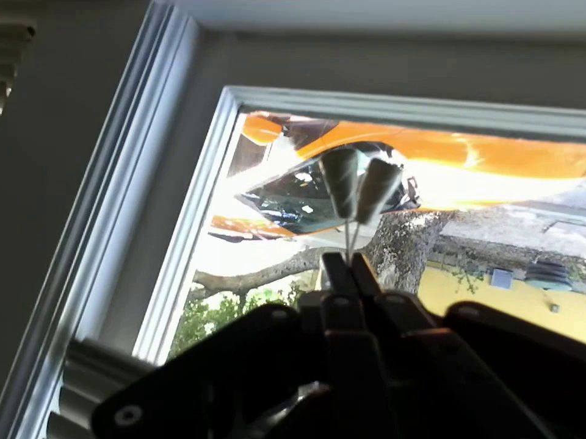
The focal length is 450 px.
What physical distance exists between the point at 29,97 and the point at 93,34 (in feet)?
0.272

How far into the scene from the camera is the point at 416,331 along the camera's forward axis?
110mm

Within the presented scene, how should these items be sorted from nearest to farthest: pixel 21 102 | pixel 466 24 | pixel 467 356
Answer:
pixel 467 356
pixel 466 24
pixel 21 102

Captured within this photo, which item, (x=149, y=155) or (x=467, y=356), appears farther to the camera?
(x=149, y=155)

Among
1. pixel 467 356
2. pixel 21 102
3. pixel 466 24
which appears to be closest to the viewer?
pixel 467 356

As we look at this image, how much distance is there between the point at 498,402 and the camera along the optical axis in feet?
0.270

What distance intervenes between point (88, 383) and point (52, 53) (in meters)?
0.293

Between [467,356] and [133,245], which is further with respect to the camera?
[133,245]

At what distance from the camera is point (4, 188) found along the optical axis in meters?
0.370

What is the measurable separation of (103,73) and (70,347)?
0.724ft

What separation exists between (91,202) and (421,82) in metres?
0.261

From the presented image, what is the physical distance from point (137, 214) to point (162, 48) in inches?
5.23

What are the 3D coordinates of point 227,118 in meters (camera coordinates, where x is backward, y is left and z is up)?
(-0.369, 0.054, 0.084)

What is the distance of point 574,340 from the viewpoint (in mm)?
113

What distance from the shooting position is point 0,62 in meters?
0.447

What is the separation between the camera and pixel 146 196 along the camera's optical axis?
0.354 meters

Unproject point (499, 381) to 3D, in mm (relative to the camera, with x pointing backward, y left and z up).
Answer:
(-91, -41, -32)

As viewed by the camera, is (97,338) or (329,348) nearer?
(329,348)

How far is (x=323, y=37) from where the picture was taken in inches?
13.83

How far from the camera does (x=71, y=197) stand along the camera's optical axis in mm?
339

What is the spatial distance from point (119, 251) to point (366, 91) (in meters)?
0.225

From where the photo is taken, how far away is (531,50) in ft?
0.999

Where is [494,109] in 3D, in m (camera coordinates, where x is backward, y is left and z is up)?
(-0.308, -0.133, 0.073)
